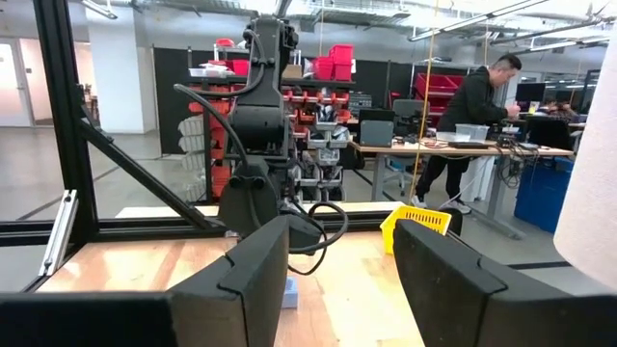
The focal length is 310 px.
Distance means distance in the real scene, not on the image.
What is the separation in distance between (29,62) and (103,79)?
873 millimetres

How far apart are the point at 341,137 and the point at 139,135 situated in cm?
392.2

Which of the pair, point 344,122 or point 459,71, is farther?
point 459,71

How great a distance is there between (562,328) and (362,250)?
590mm

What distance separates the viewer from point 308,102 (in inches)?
88.06

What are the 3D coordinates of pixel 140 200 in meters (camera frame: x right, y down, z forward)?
(-1.614, 0.236, 2.926)

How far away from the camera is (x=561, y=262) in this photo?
2264mm

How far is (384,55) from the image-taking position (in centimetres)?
503.0

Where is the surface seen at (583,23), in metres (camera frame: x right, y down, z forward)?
(3.998, -2.218, 4.499)

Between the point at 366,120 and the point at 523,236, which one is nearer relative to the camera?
the point at 366,120

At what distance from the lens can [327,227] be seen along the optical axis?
68.1 centimetres

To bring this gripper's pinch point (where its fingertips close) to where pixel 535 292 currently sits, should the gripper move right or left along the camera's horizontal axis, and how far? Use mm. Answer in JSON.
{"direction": "right", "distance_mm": 31}

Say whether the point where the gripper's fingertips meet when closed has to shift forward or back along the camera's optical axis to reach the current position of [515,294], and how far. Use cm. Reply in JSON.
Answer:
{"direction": "back", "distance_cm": 5.4}

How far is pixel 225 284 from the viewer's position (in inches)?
2.36

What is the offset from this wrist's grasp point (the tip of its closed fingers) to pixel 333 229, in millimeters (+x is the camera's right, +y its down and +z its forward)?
(39, 102, 576)

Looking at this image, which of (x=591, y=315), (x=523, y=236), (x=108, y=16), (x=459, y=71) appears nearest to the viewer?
(x=591, y=315)

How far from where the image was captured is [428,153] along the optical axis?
2.243 m

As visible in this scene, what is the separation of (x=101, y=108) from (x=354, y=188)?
3.985m

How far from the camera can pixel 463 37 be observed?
4.999 meters

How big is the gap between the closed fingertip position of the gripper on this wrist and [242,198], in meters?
0.220

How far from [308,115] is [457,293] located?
2.251 meters

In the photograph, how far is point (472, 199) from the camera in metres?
3.437

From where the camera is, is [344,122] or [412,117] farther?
[412,117]

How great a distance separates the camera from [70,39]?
0.517 m

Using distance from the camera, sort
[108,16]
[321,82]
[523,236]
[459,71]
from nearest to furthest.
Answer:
[321,82] < [523,236] < [108,16] < [459,71]

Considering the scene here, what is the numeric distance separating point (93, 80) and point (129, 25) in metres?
0.971

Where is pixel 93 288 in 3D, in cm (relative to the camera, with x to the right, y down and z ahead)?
(-32.4, 17.0, 45.9)
